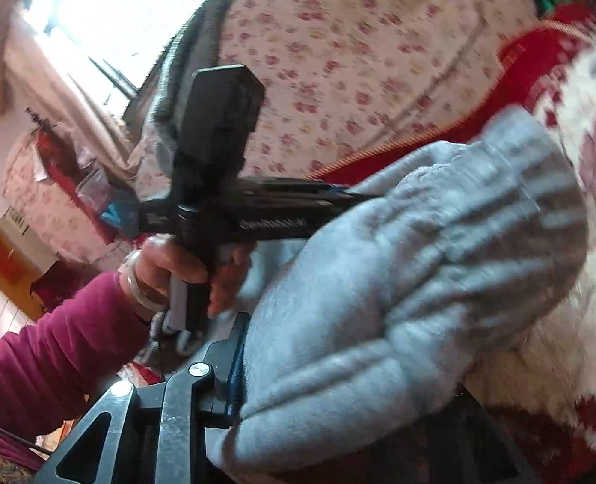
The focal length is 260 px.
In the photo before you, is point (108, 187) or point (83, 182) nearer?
point (83, 182)

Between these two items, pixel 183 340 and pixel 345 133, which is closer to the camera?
pixel 183 340

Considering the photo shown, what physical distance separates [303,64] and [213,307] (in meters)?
0.512

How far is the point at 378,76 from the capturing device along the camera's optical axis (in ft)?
1.314

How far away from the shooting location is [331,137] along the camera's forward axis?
48.9 cm

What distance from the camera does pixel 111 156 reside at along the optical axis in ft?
3.208

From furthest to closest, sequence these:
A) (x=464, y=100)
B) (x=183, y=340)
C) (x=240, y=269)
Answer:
(x=464, y=100)
(x=183, y=340)
(x=240, y=269)

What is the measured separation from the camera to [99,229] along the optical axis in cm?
105.3

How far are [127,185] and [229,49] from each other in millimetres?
1170

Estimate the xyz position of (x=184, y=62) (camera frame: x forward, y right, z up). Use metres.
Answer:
(0.561, -0.308, 0.508)

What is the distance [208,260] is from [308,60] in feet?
1.616

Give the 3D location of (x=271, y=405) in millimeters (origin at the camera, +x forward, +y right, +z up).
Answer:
(71, -8, -51)

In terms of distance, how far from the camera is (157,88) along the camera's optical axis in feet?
3.209

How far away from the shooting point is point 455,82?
12.68 inches

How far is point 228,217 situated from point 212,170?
0.035m

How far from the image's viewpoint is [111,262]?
4.810ft

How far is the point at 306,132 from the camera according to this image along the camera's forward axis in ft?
1.691

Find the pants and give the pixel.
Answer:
[408, 290]
